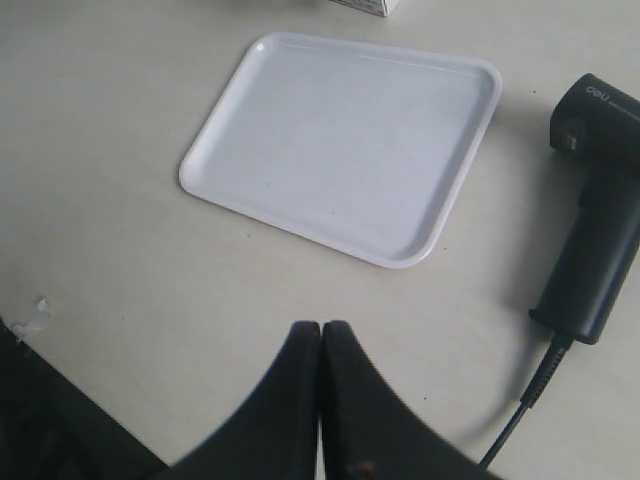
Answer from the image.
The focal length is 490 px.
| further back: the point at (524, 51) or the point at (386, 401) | the point at (524, 51) |
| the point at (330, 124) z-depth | 0.451 metres |
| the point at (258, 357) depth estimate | 0.386 metres |
